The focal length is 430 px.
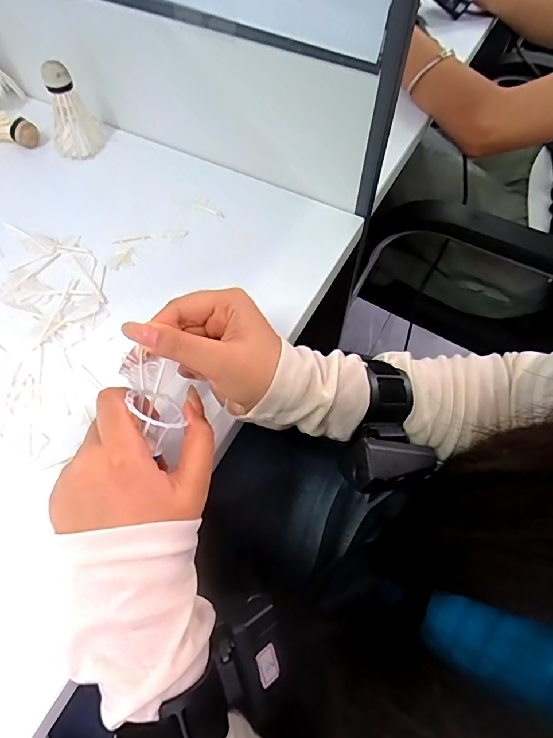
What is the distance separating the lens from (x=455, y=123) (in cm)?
52.8

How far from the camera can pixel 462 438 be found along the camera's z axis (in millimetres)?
328

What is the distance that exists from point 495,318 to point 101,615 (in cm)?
69.3

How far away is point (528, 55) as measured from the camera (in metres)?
0.747

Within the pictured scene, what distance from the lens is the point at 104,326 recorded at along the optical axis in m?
0.368

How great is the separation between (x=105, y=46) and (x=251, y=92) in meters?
0.170

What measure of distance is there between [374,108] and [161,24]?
8.15 inches

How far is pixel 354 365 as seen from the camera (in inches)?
12.17

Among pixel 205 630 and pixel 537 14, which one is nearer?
pixel 205 630

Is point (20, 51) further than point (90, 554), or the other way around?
point (20, 51)

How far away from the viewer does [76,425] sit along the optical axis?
32.2 centimetres

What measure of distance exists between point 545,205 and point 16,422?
0.700m

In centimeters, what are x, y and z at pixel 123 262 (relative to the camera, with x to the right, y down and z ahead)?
(-14.3, -9.9, 40.4)

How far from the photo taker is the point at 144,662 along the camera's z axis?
0.225m

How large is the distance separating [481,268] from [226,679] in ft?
2.108

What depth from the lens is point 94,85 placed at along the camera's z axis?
482mm

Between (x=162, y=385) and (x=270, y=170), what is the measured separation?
28.1cm

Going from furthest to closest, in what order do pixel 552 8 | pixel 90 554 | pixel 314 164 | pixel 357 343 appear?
pixel 357 343 → pixel 552 8 → pixel 314 164 → pixel 90 554

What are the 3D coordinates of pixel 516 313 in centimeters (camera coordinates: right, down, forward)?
(38.9, -9.1, 70.4)

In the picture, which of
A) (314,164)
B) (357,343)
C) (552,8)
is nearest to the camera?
(314,164)

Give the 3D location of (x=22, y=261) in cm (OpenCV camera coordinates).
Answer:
(-23.6, -10.0, 40.3)

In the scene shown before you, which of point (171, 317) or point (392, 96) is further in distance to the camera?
point (392, 96)

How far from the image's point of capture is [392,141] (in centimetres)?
54.4
